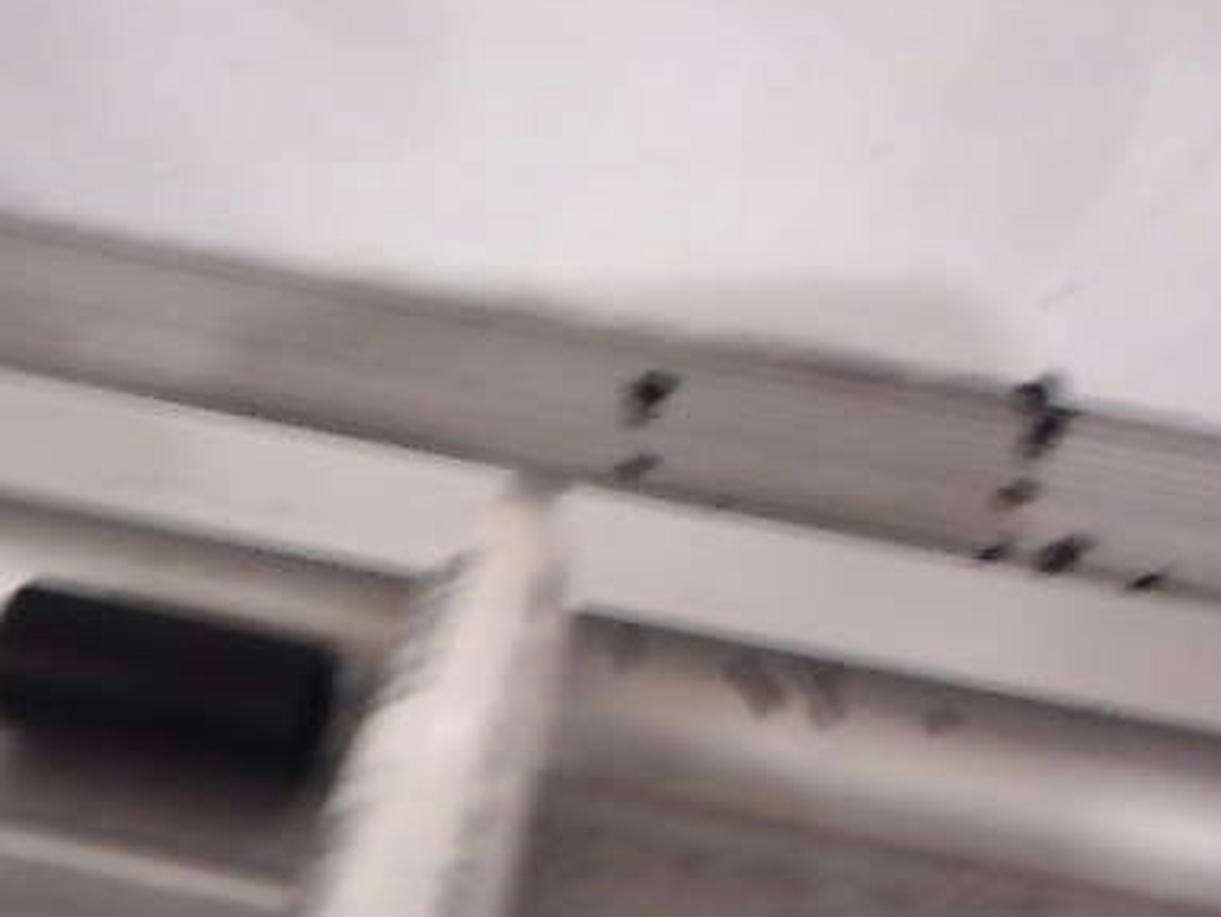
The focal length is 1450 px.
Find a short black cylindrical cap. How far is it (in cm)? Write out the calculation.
Pixel: (161, 678)
Endpoints: (144, 761), (179, 605)
Size in the image = √((179 - 144)² + (761 - 605)²) = 160 px
Physical size ≈ 1.6 cm
Depth = focal length · physical size / size in the image = 1450 · 1.6 / 160 = 14.5 cm
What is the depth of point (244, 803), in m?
0.139
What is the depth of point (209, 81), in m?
0.136
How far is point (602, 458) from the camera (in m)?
0.148
